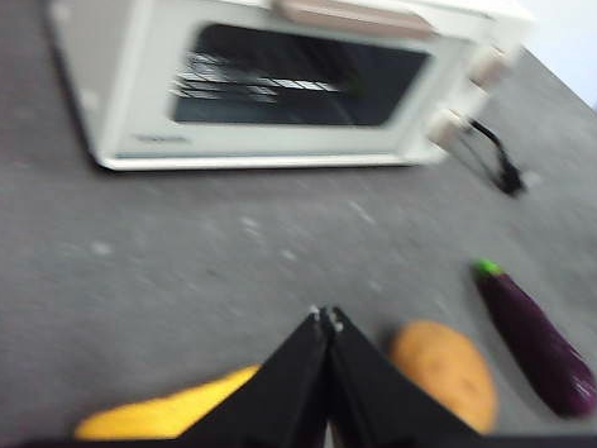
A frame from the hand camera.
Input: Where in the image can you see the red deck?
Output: No red deck in view
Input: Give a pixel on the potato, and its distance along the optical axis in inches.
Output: [450, 372], 15.4 inches
